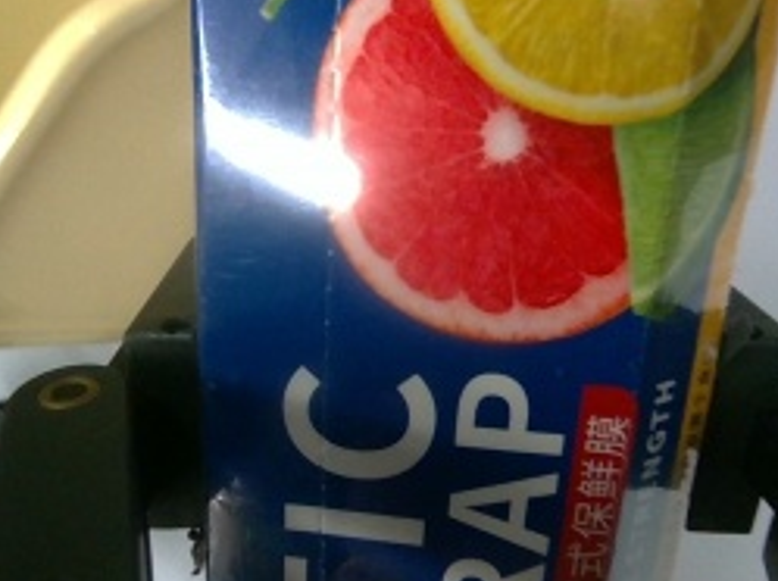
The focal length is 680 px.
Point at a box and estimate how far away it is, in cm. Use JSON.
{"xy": [485, 32], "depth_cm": 4.6}
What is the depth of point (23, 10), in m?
0.333
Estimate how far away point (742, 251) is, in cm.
24.3
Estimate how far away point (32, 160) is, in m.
0.207
